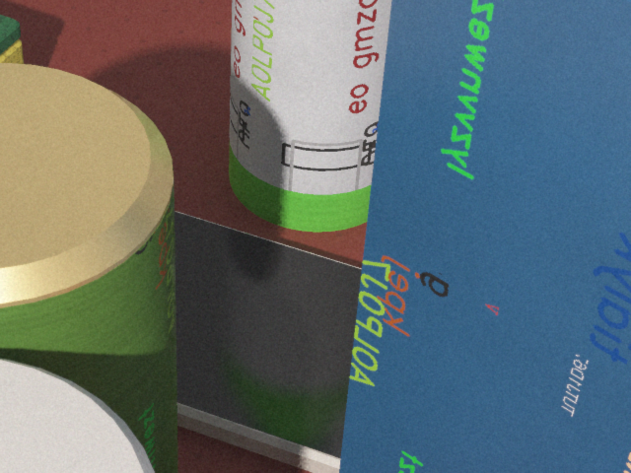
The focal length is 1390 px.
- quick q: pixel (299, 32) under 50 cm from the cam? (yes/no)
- yes
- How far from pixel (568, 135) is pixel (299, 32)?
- I'd say 16.6 cm.
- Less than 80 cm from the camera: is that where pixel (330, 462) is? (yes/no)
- yes
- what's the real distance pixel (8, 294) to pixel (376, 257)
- Estimated: 7.2 cm.
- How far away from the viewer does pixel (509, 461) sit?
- Pixel (509, 461) sits about 26.9 cm away.
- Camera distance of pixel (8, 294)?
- It's roughly 22.7 cm from the lens.
